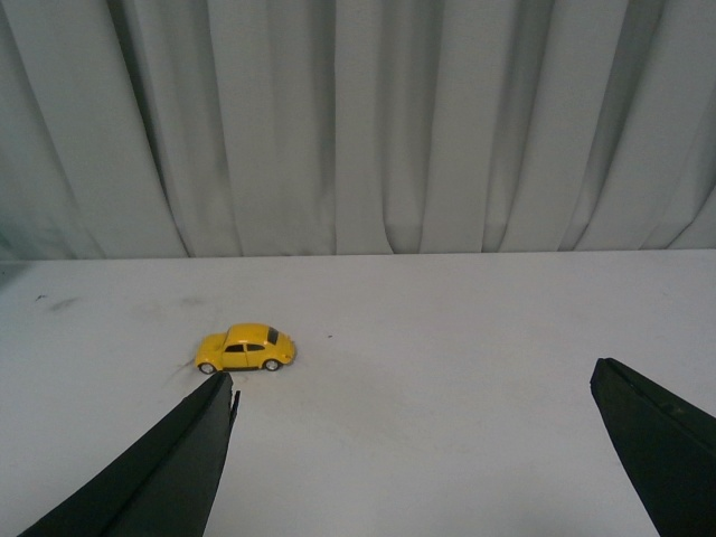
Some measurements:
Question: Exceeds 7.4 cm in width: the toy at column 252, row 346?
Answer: no

